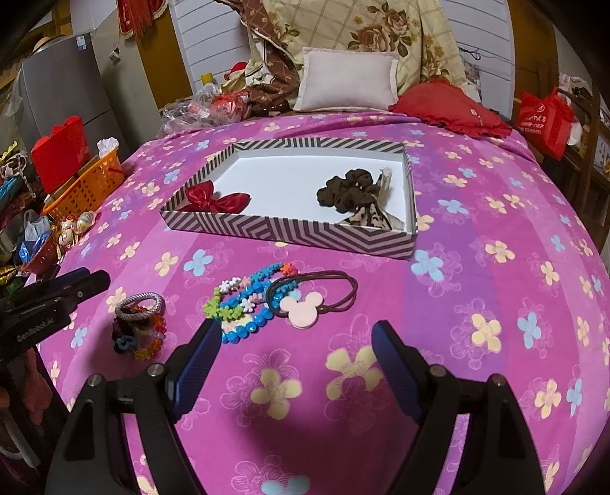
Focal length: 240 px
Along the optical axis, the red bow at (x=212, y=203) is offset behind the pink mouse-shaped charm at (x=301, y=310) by 11.3cm.
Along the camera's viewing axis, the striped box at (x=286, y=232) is 23.8cm out.
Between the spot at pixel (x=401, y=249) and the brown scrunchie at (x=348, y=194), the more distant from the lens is the brown scrunchie at (x=348, y=194).
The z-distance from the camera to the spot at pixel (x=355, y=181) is 25.7cm.
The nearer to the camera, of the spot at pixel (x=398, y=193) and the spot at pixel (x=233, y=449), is the spot at pixel (x=233, y=449).
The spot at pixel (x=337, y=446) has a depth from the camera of 12.0cm.
